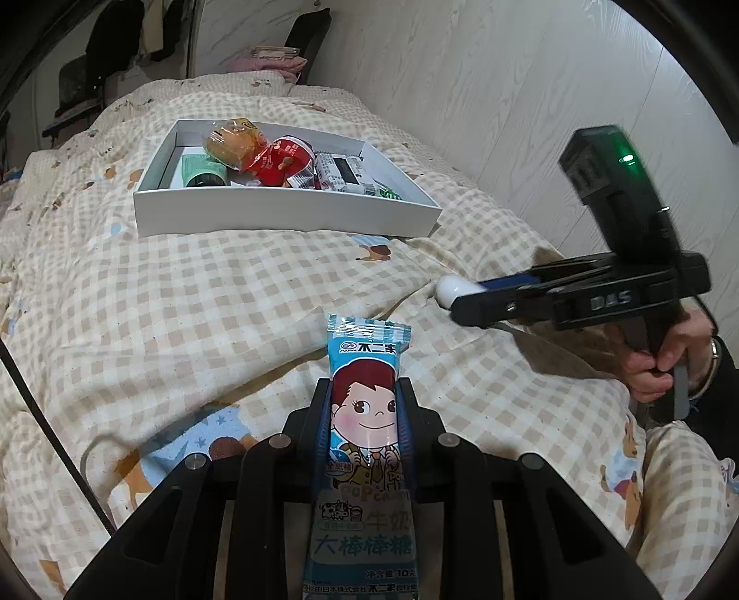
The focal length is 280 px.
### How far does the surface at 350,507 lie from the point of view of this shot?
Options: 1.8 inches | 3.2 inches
3.2 inches

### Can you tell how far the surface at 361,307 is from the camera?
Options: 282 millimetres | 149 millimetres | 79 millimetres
149 millimetres

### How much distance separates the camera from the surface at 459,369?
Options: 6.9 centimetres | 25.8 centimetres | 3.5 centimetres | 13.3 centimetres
13.3 centimetres

